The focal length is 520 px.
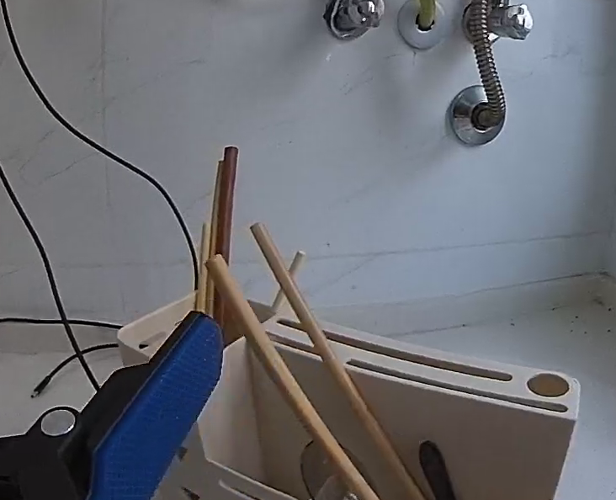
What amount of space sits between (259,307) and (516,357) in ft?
1.130

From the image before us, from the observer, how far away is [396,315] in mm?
579

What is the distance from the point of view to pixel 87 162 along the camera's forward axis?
0.478m

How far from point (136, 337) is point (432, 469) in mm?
158

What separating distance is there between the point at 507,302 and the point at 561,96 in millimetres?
258

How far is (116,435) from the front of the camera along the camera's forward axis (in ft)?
0.260

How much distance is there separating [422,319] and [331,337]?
350mm

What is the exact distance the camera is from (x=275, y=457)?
27.1cm

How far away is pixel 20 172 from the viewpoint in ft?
1.543

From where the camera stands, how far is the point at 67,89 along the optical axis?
0.450m

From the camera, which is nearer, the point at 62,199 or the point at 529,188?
the point at 62,199

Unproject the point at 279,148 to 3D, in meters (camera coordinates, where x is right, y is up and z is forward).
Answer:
(-0.029, 0.098, 0.499)

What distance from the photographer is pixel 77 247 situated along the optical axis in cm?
50.6

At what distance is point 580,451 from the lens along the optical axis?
1.199 feet

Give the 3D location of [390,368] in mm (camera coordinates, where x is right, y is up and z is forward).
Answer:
(35, -53, 225)

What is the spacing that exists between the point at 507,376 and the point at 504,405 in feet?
0.079

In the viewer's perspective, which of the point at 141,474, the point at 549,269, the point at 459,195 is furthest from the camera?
the point at 549,269

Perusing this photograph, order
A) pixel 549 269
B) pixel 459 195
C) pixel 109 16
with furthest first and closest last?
pixel 549 269, pixel 459 195, pixel 109 16

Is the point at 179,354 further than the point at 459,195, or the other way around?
the point at 459,195

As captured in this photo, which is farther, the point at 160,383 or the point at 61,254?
the point at 61,254

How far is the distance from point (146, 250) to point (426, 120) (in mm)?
318

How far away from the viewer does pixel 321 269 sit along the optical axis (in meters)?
0.552

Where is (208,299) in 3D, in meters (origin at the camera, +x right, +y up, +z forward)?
(-0.058, -0.029, 0.297)
